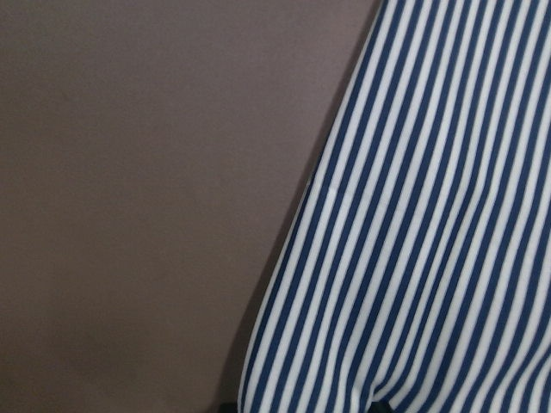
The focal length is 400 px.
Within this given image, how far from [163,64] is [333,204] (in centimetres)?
8.7

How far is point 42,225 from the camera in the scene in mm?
157

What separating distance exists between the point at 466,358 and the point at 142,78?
163 millimetres

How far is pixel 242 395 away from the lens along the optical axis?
0.150 meters

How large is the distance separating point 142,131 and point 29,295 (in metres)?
0.078

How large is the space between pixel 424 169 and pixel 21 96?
0.161 m

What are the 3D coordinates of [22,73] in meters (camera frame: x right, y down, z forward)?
(-0.102, -0.055, 0.160)

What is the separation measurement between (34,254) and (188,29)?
0.107m

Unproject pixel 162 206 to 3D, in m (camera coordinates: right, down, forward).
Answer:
(-0.044, -0.001, 0.156)

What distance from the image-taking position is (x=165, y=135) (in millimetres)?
157

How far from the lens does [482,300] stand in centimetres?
14.8

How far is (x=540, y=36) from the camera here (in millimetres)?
152

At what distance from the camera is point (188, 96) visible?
6.21 inches

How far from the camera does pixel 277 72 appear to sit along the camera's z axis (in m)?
0.157

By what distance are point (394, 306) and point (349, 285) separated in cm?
1.9

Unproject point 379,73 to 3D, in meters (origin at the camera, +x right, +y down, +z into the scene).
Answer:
(0.040, -0.052, 0.153)

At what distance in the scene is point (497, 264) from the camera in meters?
0.149

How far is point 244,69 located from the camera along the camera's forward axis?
0.158 metres
